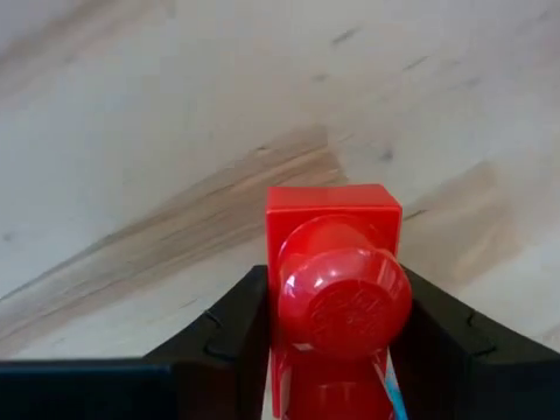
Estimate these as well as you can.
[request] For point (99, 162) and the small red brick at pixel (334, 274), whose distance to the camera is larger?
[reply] point (99, 162)
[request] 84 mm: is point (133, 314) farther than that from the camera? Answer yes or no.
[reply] yes
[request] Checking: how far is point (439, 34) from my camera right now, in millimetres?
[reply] 116 mm
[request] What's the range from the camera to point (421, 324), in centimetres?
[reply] 7.4 cm
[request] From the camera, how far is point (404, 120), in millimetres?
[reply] 124 mm
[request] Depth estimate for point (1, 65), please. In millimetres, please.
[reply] 106 mm
